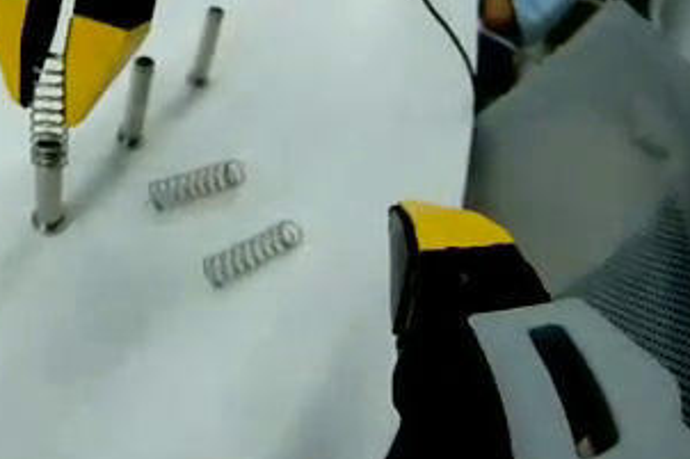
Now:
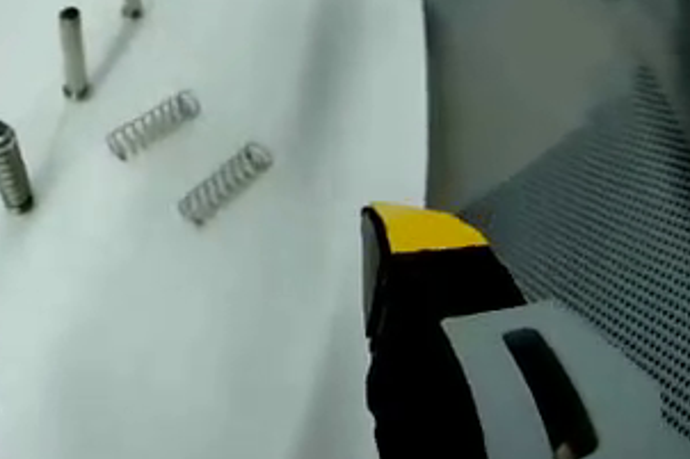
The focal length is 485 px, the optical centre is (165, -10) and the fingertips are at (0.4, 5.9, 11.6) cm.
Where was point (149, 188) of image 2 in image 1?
[179, 242]
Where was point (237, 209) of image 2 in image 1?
[259, 280]
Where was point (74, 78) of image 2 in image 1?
[130, 125]
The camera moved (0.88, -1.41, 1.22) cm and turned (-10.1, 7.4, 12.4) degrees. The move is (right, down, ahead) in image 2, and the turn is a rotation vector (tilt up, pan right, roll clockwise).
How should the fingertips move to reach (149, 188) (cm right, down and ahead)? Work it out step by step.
In image 1: (179, 242)
Lens distortion: too large to triangulate
Depth ≈ 22.8 cm
Right of the camera ≈ -0.8 cm
Down from the camera ≈ 9.9 cm
From the fingertips = (right, down, depth) - fingertips = (-0.8, 9.9, 22.8) - (0.4, 5.9, 11.6) = (-1.2, 4.0, 11.2) cm
Between the fingers? no
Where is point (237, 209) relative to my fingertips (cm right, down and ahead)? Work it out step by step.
In image 1: (259, 280)
Lens distortion: too large to triangulate
Depth ≈ 22.0 cm
Right of the camera ≈ 3.5 cm
Down from the camera ≈ 10.8 cm
From the fingertips = (right, down, depth) - fingertips = (3.5, 10.8, 22.0) - (0.4, 5.9, 11.6) = (3.1, 4.9, 10.4) cm
Between the fingers? no
